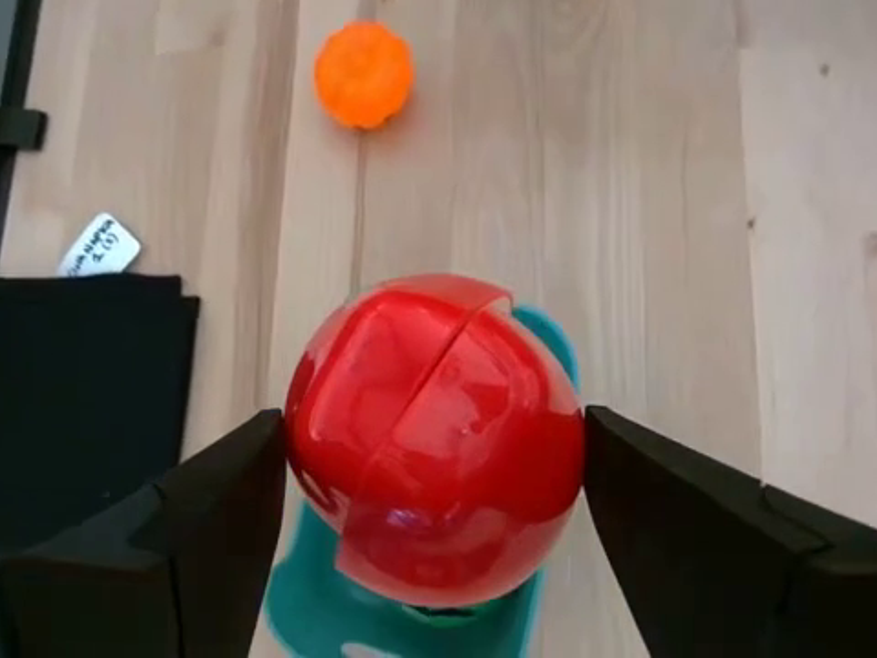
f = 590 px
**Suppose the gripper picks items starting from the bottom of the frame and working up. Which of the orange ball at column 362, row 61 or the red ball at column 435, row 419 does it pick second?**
the orange ball

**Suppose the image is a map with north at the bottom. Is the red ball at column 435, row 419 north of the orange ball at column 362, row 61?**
yes

